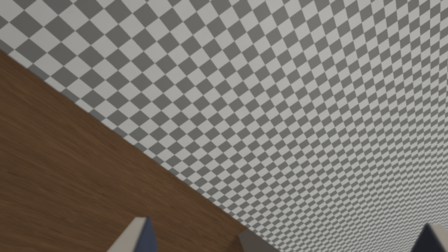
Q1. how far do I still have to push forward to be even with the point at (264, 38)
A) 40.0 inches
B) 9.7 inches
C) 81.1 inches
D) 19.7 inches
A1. B) 9.7 inches

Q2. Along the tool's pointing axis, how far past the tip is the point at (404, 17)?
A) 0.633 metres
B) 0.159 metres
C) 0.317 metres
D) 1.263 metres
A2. C) 0.317 metres

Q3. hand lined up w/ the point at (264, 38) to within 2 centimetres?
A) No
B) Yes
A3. B) Yes

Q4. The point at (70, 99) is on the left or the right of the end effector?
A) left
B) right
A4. A) left

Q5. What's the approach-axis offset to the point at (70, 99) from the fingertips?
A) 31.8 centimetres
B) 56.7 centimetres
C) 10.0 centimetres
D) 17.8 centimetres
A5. D) 17.8 centimetres

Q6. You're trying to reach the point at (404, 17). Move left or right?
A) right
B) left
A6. A) right

